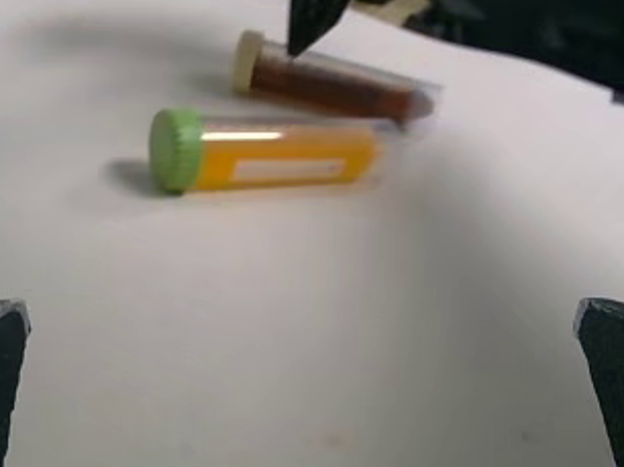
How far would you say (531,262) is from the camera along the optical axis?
1.157 feet

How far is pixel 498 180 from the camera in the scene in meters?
0.424

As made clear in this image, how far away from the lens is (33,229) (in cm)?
28.8

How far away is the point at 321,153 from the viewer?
36.4 cm

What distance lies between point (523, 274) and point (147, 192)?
15.8cm

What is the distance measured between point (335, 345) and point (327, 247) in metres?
0.067

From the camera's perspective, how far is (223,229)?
0.318 meters

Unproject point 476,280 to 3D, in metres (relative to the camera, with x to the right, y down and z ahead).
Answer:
(0.064, 0.019, 0.327)

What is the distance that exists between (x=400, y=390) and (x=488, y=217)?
15.3 centimetres

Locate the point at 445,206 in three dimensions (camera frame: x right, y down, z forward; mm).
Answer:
(61, -12, 382)

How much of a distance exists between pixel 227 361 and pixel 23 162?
148mm

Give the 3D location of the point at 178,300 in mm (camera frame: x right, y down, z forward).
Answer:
(-45, 23, 268)

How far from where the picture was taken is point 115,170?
1.124ft

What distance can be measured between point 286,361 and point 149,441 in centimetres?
5.7

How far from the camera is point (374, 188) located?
15.08 inches

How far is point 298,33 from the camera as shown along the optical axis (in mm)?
423

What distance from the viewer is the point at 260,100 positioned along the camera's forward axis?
1.476 ft

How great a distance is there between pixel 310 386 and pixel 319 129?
6.08 inches
